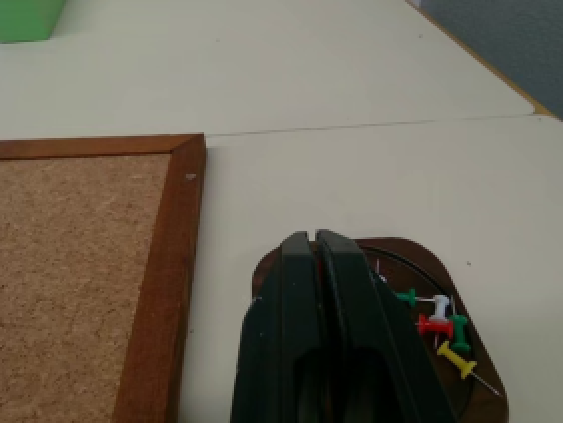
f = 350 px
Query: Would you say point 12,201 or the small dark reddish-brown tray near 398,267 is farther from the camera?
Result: Out of point 12,201 and the small dark reddish-brown tray near 398,267, the one further from the camera is point 12,201.
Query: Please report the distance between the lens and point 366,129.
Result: Point 366,129 sits 25.6 cm from the camera.
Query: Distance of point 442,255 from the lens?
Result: The distance from the camera to point 442,255 is 17.4 cm.
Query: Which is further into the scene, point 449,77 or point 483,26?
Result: Of point 449,77 and point 483,26, the more remote from the camera is point 483,26.
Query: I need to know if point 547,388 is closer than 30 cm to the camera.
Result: Yes.
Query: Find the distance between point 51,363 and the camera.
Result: The camera is separated from point 51,363 by 12.9 cm.
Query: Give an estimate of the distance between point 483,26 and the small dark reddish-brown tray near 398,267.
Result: The straight-line distance between point 483,26 and the small dark reddish-brown tray near 398,267 is 51.2 cm.
